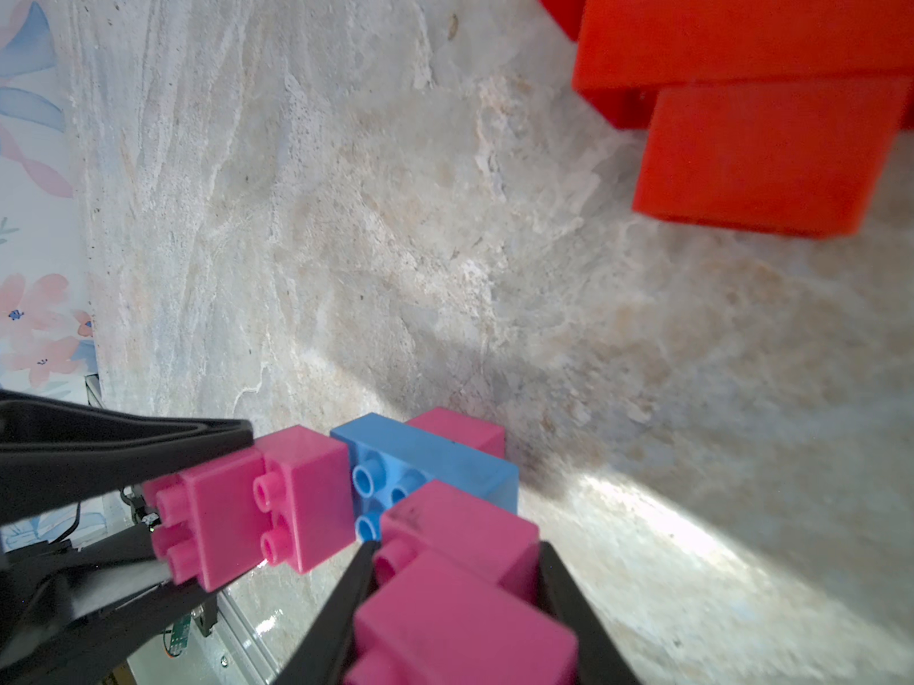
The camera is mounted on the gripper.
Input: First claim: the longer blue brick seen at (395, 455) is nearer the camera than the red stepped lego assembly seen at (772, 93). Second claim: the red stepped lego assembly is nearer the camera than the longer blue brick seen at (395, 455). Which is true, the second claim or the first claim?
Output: the second claim
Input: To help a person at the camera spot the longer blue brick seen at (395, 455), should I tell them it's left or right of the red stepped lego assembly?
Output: left
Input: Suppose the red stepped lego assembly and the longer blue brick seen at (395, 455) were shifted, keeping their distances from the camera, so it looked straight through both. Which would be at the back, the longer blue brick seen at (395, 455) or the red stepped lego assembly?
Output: the longer blue brick
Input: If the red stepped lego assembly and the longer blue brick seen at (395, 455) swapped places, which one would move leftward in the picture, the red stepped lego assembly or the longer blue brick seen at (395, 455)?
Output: the red stepped lego assembly
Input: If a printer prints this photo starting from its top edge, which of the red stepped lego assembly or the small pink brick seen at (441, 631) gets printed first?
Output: the red stepped lego assembly
